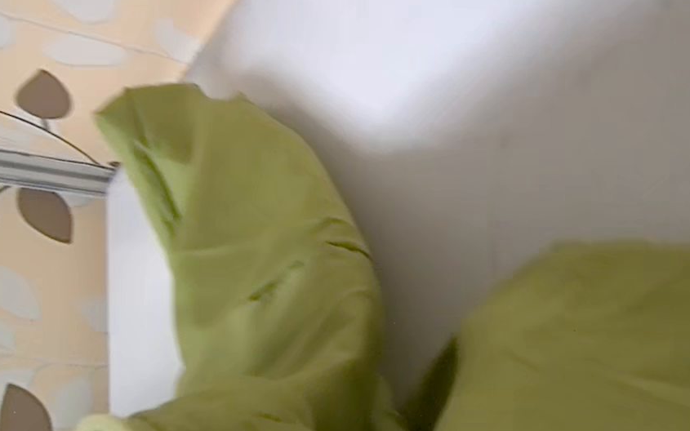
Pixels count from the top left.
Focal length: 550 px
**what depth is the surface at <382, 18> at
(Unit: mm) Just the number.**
330

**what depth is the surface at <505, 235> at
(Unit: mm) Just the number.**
234

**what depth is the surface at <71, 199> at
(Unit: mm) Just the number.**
880

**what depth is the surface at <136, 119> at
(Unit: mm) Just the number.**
423

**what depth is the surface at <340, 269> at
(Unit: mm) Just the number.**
275

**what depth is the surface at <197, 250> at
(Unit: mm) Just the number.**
336

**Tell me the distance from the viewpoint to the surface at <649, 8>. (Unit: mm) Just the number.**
192

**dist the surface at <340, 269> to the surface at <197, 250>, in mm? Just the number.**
103

